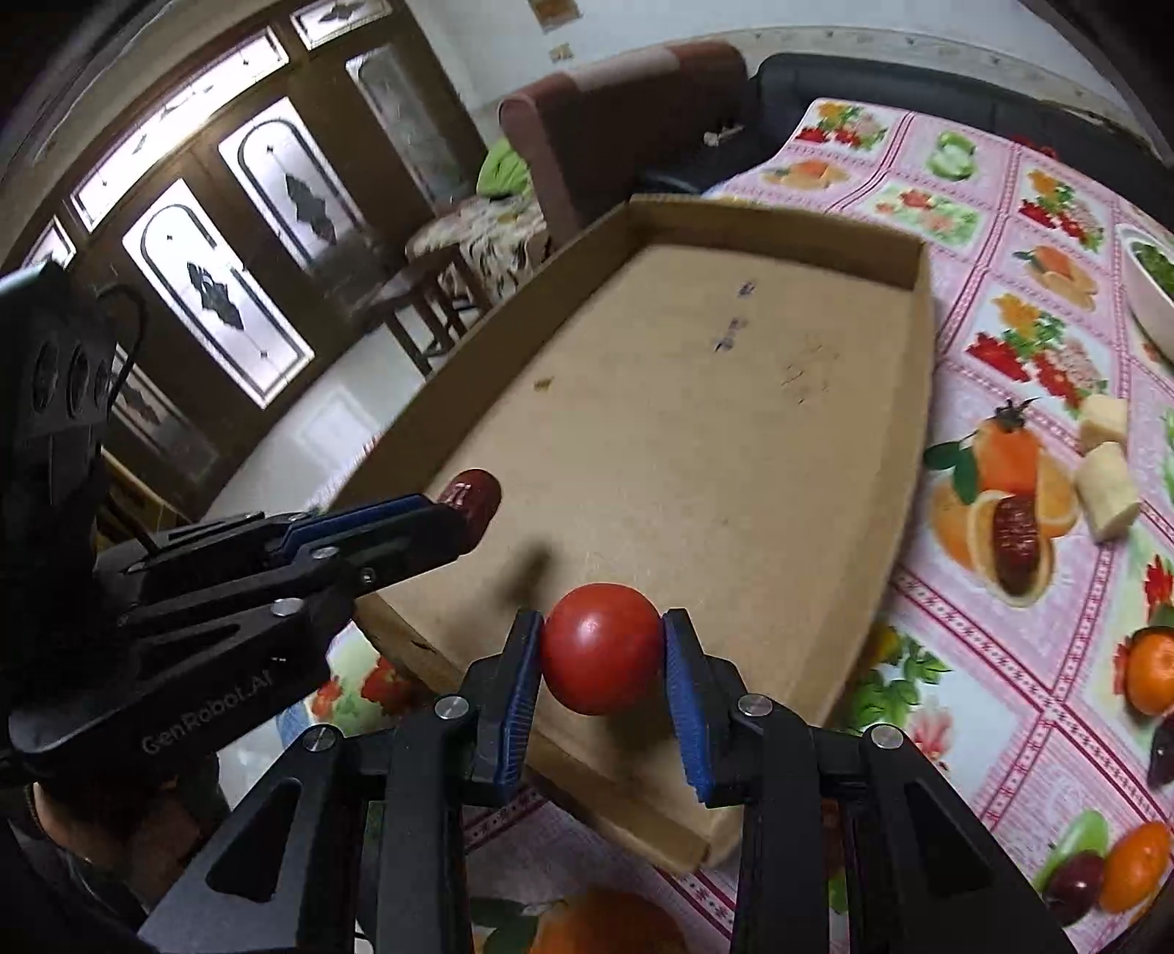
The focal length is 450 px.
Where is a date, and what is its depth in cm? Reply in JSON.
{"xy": [473, 499], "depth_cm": 15.3}
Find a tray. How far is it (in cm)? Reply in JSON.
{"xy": [917, 411], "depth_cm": 12.8}
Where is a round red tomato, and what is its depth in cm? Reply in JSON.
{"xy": [601, 647], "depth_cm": 10.2}
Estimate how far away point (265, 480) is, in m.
2.08
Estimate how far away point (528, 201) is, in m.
1.70
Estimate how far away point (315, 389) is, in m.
2.44
